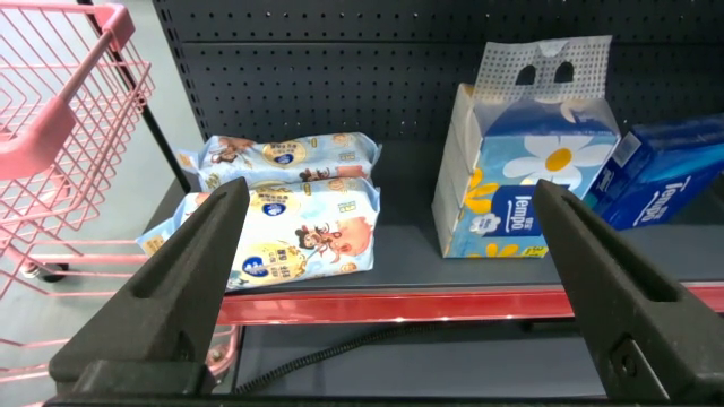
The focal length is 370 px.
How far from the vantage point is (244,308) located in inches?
17.32

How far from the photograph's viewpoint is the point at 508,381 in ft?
2.458

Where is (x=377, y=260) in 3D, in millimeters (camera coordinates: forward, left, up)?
(475, -17, -72)

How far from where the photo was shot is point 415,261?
0.477 meters

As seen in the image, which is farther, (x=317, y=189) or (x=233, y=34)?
(x=233, y=34)

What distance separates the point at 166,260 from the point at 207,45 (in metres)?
0.522

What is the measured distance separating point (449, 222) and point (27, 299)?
3.152ft

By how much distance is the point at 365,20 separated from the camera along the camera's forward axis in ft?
1.633

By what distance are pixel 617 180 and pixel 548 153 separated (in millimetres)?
168

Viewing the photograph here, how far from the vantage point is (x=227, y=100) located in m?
0.589

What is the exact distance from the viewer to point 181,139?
1308 mm

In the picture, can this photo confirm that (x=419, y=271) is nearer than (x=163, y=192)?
Yes

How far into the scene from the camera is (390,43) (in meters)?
0.520

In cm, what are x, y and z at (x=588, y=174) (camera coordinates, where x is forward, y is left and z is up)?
(38.3, -23.1, 3.0)

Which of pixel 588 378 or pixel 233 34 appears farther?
pixel 588 378

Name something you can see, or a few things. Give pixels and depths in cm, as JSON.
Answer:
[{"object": "grey metal shelf", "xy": [454, 277], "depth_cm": 46.5}]

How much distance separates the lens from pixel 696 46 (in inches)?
21.56

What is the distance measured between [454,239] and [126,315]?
40.8 centimetres
